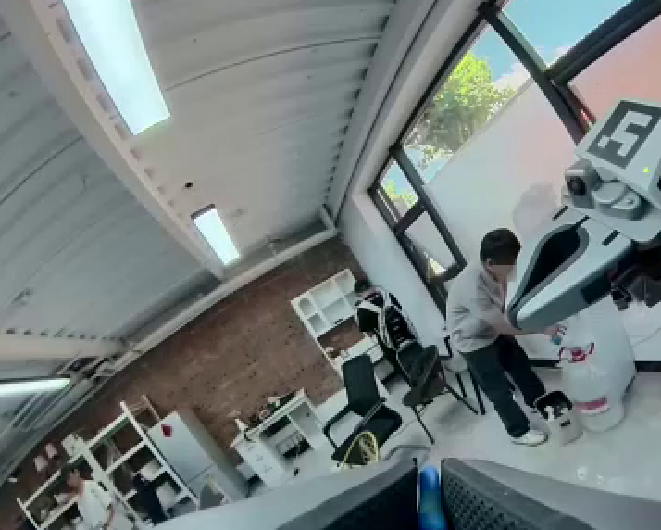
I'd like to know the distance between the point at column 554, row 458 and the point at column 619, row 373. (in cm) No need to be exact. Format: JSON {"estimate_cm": 100}
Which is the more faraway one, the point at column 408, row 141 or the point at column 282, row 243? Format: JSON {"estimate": "point at column 282, row 243"}
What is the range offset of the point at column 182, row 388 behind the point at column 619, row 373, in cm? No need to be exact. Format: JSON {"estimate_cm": 473}
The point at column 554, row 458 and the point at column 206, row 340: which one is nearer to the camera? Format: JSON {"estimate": "point at column 554, row 458"}
